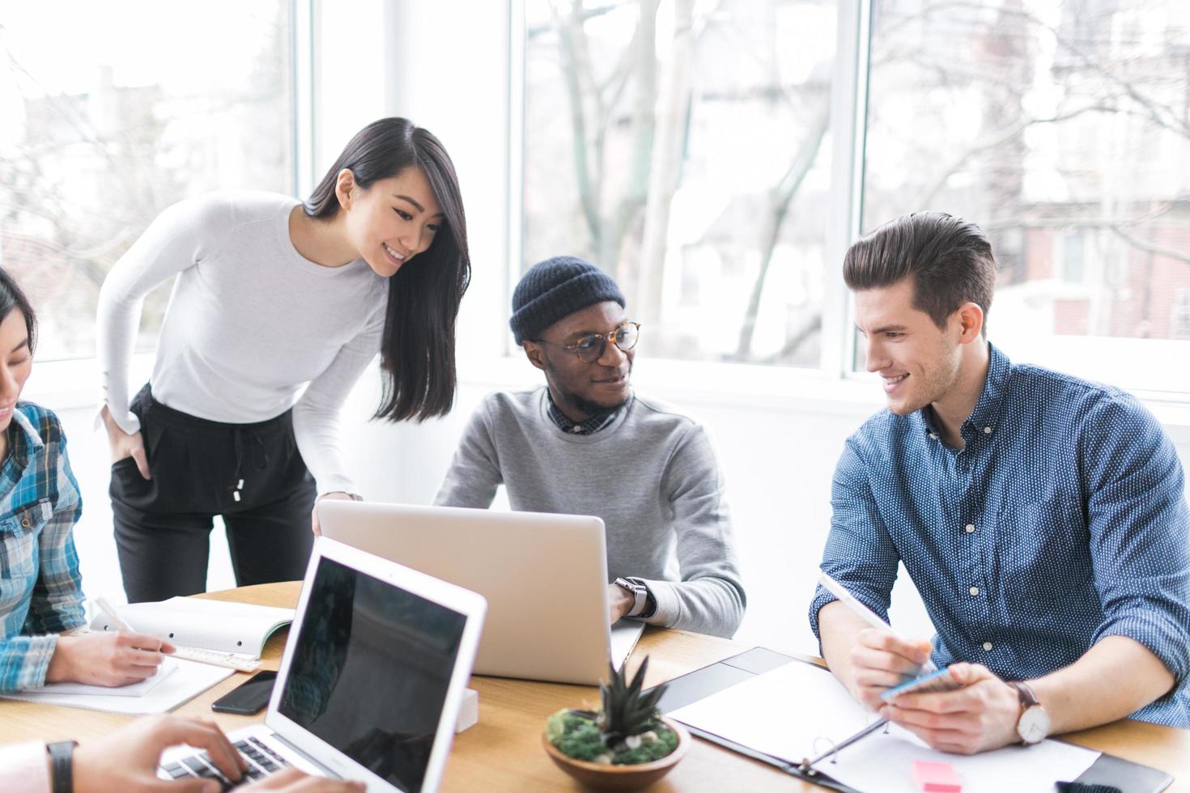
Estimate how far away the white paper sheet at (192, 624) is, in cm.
157.4
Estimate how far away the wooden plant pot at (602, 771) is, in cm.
107.7
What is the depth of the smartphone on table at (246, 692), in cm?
134.2
